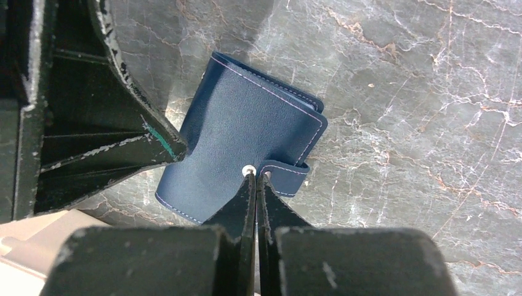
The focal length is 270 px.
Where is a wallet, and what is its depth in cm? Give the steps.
Location: (254, 124)
Endpoints: (181, 126), (304, 179)
Span in pixels = √((304 - 181)² + (179 - 126)²) = 134 px
True span ≈ 8.4 cm
Distance from the camera = focal length · true span / span in pixels = 270 · 8.4 / 134 = 16.9 cm
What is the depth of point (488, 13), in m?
0.145
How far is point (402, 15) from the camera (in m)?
0.148
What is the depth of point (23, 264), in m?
0.151
